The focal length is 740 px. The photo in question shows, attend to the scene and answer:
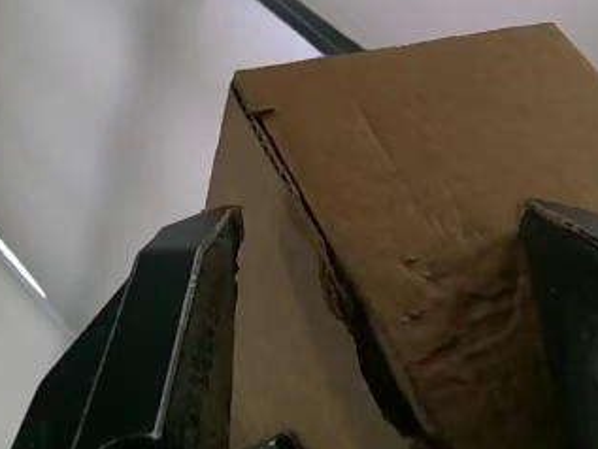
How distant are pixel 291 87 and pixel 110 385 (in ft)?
0.215

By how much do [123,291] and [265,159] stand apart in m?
0.038

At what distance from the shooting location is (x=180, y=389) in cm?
7.0

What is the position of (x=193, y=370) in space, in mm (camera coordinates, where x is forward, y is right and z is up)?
(77, -11, -15)

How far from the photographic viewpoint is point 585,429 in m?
0.078

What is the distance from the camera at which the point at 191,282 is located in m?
0.078

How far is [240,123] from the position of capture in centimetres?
11.9

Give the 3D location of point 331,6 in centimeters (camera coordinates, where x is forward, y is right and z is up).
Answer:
(80.1, 3.5, 23.8)

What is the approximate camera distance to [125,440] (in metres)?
0.064

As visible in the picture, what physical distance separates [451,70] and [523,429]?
6.5cm

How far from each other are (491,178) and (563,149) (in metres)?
0.017

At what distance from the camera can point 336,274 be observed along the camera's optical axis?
0.326ft

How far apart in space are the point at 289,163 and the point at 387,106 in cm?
2.2

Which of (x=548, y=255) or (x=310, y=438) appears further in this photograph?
(x=310, y=438)

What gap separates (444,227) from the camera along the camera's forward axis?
4.13 inches

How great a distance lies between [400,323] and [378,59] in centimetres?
5.4

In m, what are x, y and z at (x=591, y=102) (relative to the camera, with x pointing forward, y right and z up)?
(0.129, 0.052, 0.022)

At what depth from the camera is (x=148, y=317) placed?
0.243 ft

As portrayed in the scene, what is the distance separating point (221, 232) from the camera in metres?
0.097
